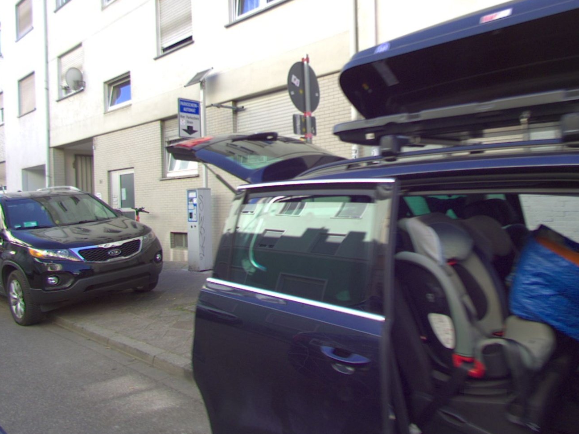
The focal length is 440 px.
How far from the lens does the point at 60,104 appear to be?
15.0 metres

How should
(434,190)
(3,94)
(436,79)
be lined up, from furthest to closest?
1. (3,94)
2. (436,79)
3. (434,190)

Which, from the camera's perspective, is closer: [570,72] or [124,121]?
[570,72]

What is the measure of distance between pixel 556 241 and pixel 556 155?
1.70 ft

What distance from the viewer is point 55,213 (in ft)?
29.4

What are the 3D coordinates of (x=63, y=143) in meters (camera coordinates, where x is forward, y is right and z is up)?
(14.82, -7.07, 2.28)

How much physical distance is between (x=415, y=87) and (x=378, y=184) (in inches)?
47.0

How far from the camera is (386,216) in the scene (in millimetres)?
1718

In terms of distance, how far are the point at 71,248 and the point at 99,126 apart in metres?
8.01

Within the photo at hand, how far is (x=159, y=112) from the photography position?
10.6m

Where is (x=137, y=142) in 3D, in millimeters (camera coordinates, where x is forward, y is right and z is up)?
(11503, -3760, 1816)

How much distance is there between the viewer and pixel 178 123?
10301 millimetres

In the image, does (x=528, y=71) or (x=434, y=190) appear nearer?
(x=434, y=190)

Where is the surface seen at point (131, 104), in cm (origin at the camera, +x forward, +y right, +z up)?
(1159, -394, 278)

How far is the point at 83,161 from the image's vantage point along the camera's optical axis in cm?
1674

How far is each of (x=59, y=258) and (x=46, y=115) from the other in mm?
11766

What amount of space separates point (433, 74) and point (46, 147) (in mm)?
15946

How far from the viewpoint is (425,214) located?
199 centimetres

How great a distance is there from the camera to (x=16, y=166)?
18.3 m

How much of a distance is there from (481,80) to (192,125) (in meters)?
7.15

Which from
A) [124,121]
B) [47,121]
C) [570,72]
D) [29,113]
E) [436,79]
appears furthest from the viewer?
[29,113]

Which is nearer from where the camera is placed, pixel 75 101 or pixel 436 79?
pixel 436 79

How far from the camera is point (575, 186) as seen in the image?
1.47m
